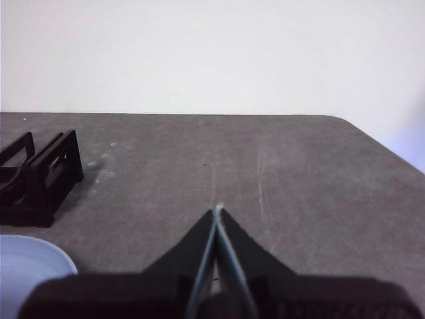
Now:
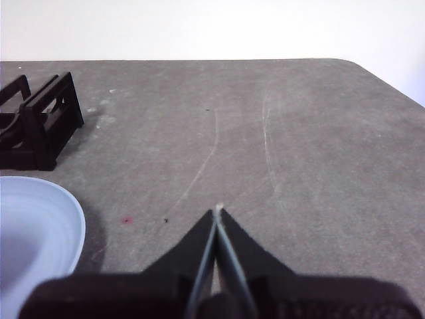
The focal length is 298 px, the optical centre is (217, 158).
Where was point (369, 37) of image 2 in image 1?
[357, 96]
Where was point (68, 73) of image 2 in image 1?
[73, 131]
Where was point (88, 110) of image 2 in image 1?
[88, 164]
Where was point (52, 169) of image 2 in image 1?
[50, 226]
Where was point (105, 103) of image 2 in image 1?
[105, 156]
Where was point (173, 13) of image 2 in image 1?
[174, 73]
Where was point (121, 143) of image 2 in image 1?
[119, 199]
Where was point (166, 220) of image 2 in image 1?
hidden
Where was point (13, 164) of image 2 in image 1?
[11, 220]
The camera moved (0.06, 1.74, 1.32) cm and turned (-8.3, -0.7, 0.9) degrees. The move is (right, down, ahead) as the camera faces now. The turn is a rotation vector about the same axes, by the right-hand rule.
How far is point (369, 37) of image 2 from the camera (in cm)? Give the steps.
In image 1: (357, 96)
Lens distortion: small
With the camera's turn undone = (357, 96) rotated by (8.3, 0.7, -0.9) degrees = (366, 46)
Parallax in y = 46 − 37 = 9 px, too small to triangulate
Estimated depth ≈ 71.8 cm
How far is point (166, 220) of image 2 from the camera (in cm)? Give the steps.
In image 1: hidden, so can't triangulate
Estimated depth ≈ 28.7 cm
